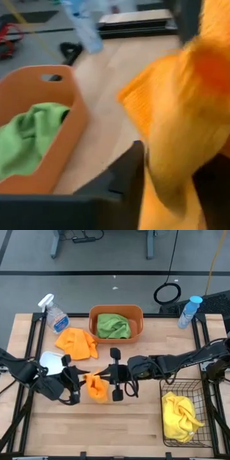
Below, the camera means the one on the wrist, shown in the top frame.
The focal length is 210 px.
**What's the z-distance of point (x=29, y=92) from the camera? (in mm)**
535 mm.

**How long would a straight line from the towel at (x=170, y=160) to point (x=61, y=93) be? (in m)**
0.472 m.

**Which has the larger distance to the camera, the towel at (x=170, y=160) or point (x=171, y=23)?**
Point (x=171, y=23).

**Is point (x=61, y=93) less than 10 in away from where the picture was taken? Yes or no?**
No.

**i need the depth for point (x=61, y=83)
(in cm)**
49.4 cm.

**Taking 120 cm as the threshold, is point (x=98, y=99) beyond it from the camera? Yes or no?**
No.

